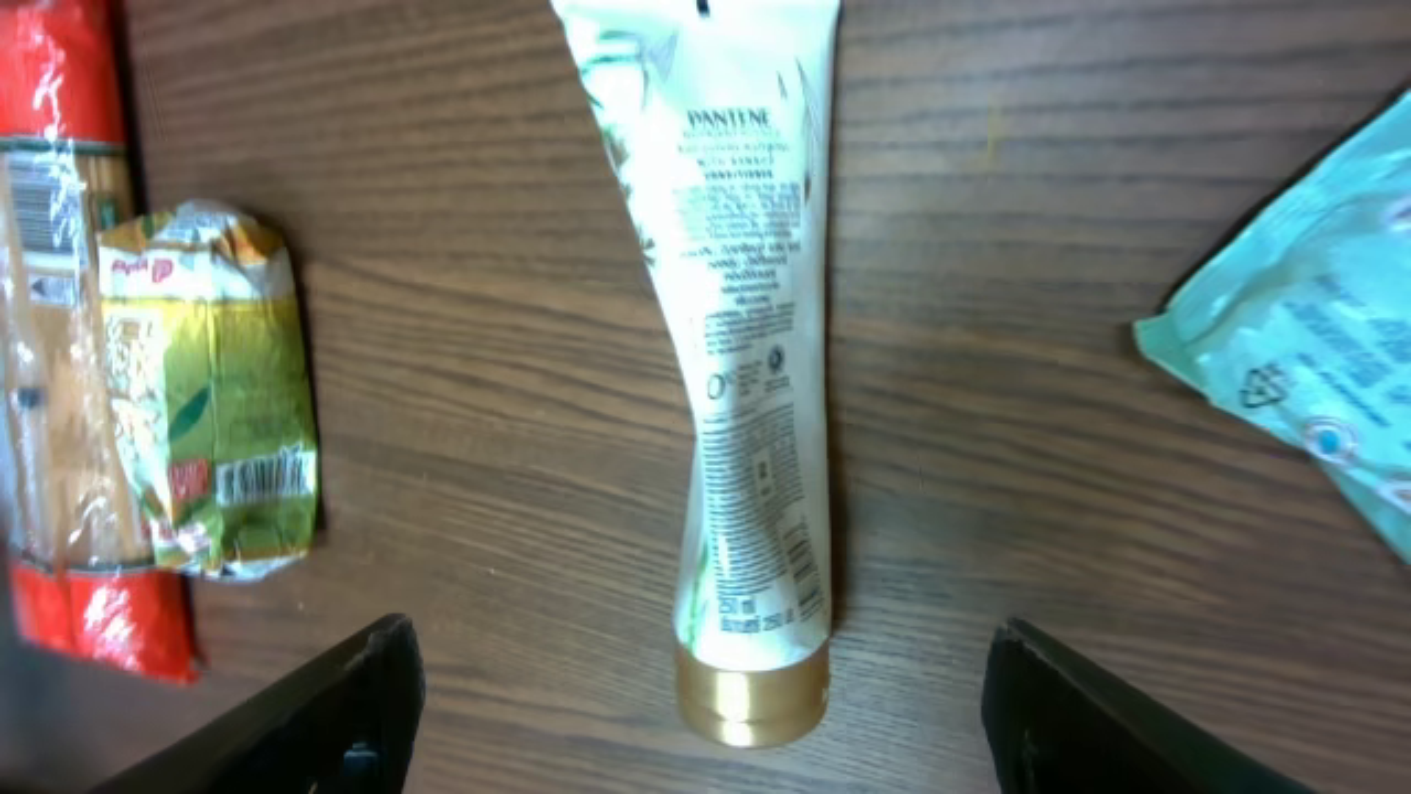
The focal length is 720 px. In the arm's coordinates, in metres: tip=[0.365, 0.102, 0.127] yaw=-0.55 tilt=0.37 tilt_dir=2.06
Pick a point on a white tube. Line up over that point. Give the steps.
White tube: at (739, 398)
Going straight down, the gripper lands at: (840, 405)
Gap right in the picture ≈ -0.020 m
Gap up in the picture ≈ 0.011 m
Picture right, in the arm's axes = (cos(yaw), sin(yaw)) = (cos(-0.55), sin(-0.55)) = (0.853, -0.523)
Picture up, in the arm's axes = (-sin(yaw), cos(yaw)) = (0.523, 0.853)
Move = gap right × picture right + gap up × picture up = -0.020 × (0.853, -0.523) + 0.011 × (0.523, 0.853) = (-0.011, 0.020) m
Goal = tip + move = (0.365, 0.102) + (-0.011, 0.020) = (0.354, 0.122) m
Length of the move = √((-0.011)² + 0.020²) = 0.023 m
Lined up to begin with (within 0.02 m)? 0.023 ≥ 0.02, so no
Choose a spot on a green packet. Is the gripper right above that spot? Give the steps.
Green packet: at (217, 387)
Going straight down, the gripper lands at: (840, 405)
Gap right in the picture ≈ -0.219 m
Gap up in the picture ≈ -0.005 m (measured in the arm's xy plane; from this camera angle, the point appears above the landing spot)
Picture right, in the arm's axes = (cos(yaw), sin(yaw)) = (cos(-0.55), sin(-0.55)) = (0.853, -0.523)
Picture up, in the arm's axes = (-sin(yaw), cos(yaw)) = (0.523, 0.853)
Move = gap right × picture right + gap up × picture up = -0.219 × (0.853, -0.523) + (-0.005) × (0.523, 0.853) = (-0.189, 0.110) m
Goal = tip + move = (0.365, 0.102) + (-0.189, 0.110) = (0.176, 0.212) m
Length of the move = √((-0.189)² + 0.110²) = 0.219 m
Lined up (within 0.02 m)? 0.219 ≥ 0.02, so no
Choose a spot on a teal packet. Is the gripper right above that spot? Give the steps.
Teal packet: at (1323, 351)
Going straight down, the gripper lands at: (840, 405)
Gap right in the picture ≈ 0.108 m
Gap up in the picture ≈ 0.028 m
Picture right, in the arm's axes = (cos(yaw), sin(yaw)) = (cos(-0.55), sin(-0.55)) = (0.853, -0.523)
Picture up, in the arm's axes = (-sin(yaw), cos(yaw)) = (0.523, 0.853)
Move = gap right × picture right + gap up × picture up = 0.108 × (0.853, -0.523) + 0.028 × (0.523, 0.853) = (0.107, -0.033) m
Goal = tip + move = (0.365, 0.102) + (0.107, -0.033) = (0.472, 0.069) m
Length of the move = √(0.107² + (-0.033)²) = 0.112 m
Lined up (within 0.02 m)? 0.112 ≥ 0.02, so no
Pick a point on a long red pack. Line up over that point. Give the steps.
Long red pack: at (54, 287)
Going straight down, the gripper lands at: (840, 405)
Gap right in the picture ≈ -0.309 m
Gap up in the picture ≈ 0.026 m
Picture right, in the arm's axes = (cos(yaw), sin(yaw)) = (cos(-0.55), sin(-0.55)) = (0.853, -0.523)
Picture up, in the arm's axes = (-sin(yaw), cos(yaw)) = (0.523, 0.853)
Move = gap right × picture right + gap up × picture up = -0.309 × (0.853, -0.523) + 0.026 × (0.523, 0.853) = (-0.250, 0.184) m
Goal = tip + move = (0.365, 0.102) + (-0.250, 0.184) = (0.115, 0.286) m
Length of the move = √((-0.250)² + 0.184²) = 0.310 m
Lined up to begin with (within 0.02 m)? 0.310 ≥ 0.02, so no
